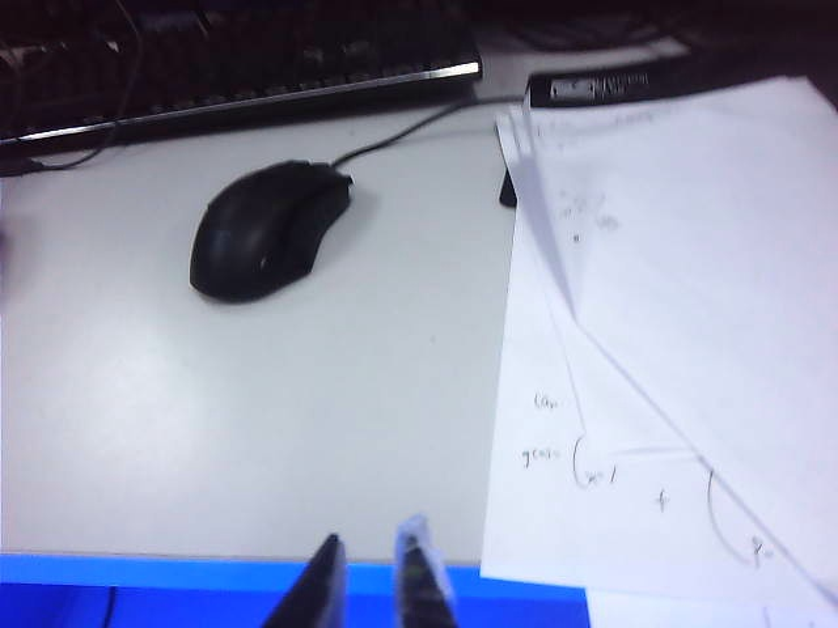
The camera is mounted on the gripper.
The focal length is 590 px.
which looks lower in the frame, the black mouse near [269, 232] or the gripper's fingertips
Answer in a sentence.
In the frame, the gripper's fingertips appear lower than the black mouse near [269, 232].
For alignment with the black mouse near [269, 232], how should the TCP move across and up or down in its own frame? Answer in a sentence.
It's 7.8 cm left and 4.5 cm down in the gripper's frame.
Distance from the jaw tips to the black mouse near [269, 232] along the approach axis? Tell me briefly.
22.4 cm in the pointing direction.
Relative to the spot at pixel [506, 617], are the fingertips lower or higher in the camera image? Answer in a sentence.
In the camera image, the fingertips appear higher than the spot at pixel [506, 617].
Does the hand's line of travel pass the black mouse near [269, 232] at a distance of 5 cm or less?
No.
